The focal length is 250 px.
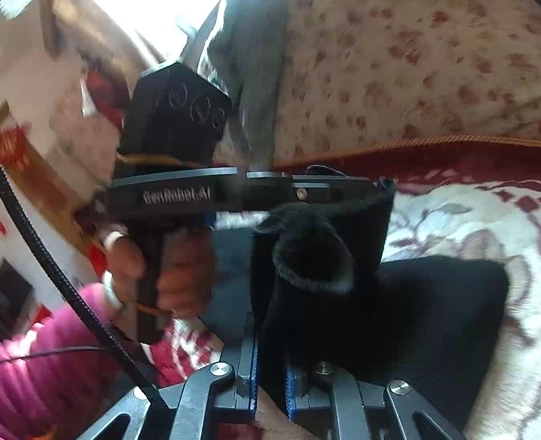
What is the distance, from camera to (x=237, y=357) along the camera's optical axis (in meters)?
0.082

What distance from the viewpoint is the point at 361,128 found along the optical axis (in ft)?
1.303

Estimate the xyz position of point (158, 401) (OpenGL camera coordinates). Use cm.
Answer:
(-3.4, -5.3, -5.3)

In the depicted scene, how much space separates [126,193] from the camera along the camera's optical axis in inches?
4.17

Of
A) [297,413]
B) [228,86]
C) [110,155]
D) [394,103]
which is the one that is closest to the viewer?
[297,413]

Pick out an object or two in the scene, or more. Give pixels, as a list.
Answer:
- black pants (403,302)

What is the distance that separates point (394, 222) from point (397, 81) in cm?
24.7

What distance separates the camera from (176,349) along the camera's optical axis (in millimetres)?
296

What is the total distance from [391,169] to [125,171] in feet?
1.164

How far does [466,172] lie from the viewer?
235 mm

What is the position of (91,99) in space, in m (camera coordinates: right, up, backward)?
(-0.984, 0.725, -0.998)

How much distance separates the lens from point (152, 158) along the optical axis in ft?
0.423

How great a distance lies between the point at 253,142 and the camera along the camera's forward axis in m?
0.588

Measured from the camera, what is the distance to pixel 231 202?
10.3 cm

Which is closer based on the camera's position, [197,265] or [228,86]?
[197,265]

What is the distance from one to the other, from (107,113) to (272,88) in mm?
1096

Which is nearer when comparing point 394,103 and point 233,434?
point 233,434

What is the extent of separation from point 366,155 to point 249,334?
39.0 centimetres
